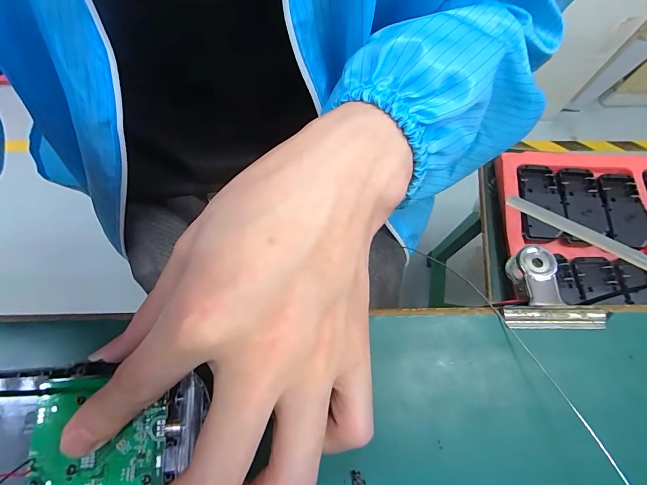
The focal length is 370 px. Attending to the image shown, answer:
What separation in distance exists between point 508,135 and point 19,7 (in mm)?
302

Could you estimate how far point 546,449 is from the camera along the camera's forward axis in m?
0.16

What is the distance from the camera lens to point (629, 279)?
0.49 metres

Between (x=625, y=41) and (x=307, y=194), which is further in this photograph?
(x=625, y=41)

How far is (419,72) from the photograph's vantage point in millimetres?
171

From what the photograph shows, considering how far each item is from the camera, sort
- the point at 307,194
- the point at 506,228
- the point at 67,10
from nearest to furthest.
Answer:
the point at 307,194 → the point at 67,10 → the point at 506,228

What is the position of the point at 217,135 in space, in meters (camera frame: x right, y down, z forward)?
(-0.091, -0.093, 0.318)

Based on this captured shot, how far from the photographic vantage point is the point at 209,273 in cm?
12.2

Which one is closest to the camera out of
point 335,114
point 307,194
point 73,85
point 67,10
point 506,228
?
point 307,194

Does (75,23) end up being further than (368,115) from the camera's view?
Yes

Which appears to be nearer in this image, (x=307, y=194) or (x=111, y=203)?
(x=307, y=194)

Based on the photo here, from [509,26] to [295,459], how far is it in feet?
0.81

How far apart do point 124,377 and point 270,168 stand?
0.316ft

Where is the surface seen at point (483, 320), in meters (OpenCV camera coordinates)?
(0.081, 0.039, 0.186)

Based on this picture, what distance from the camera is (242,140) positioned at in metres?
0.32

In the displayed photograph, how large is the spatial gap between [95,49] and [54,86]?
8.5 cm

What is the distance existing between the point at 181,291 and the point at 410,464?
0.12m

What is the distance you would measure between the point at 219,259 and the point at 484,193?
1.714 feet

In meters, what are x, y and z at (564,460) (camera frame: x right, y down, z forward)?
(0.104, 0.094, 0.160)

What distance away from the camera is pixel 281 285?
0.13 m

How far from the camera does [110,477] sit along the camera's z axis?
0.15 m

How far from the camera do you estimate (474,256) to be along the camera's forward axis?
580mm

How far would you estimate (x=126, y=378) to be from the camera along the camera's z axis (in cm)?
13.6
